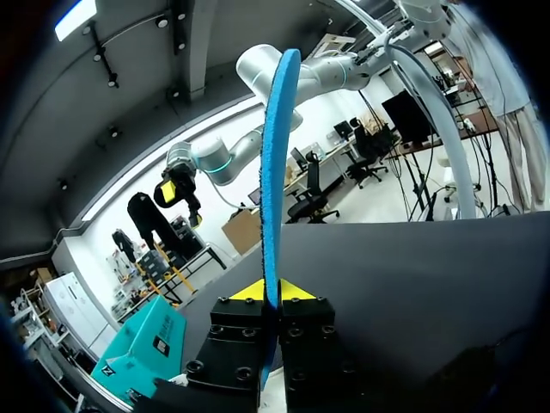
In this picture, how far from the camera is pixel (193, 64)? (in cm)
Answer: 171.5 cm
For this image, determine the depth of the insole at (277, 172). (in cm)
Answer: 7.8 cm
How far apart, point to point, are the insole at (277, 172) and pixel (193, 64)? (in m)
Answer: 2.807 m
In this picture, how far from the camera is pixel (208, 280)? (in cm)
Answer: 298.4 cm
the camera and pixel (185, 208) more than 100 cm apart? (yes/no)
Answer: Yes
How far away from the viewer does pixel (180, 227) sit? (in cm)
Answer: 252.8 cm
